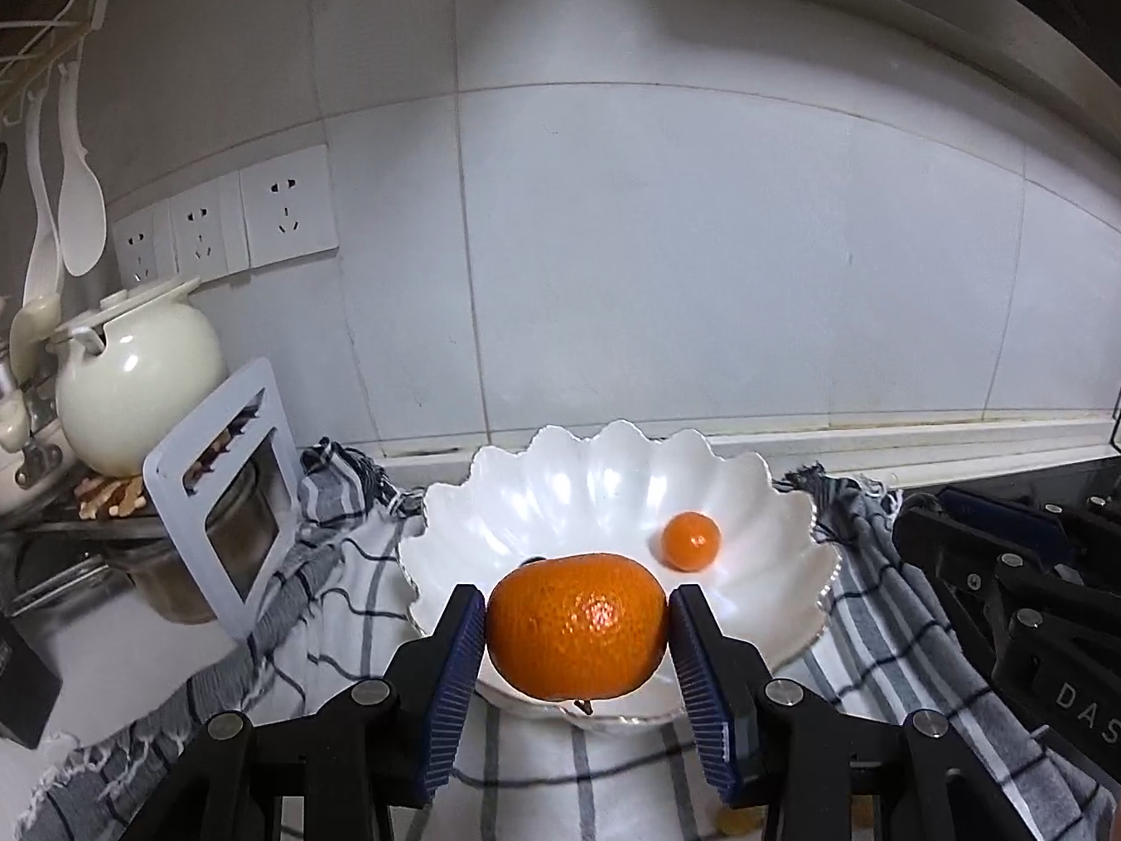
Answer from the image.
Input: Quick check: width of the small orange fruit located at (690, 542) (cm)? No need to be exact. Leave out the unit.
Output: 5
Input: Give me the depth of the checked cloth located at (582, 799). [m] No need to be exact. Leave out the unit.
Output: 0.23
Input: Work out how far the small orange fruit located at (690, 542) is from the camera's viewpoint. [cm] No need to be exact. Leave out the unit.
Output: 36
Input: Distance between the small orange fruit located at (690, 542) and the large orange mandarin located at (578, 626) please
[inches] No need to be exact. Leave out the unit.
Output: 11
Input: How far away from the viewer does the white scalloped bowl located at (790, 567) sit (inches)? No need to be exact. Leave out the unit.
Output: 13
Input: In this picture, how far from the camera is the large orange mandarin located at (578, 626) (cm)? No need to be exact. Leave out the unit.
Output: 11
